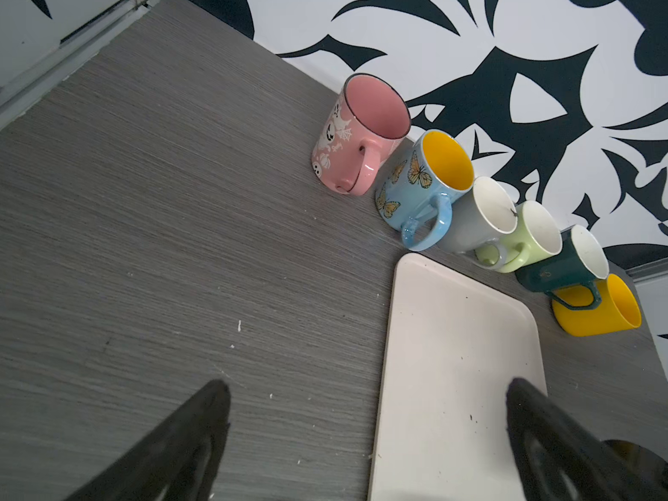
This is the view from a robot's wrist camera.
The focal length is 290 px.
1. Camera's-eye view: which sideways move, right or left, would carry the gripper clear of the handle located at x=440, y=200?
left
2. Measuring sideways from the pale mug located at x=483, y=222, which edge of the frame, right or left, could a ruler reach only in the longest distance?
left
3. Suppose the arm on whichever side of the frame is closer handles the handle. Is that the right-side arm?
yes
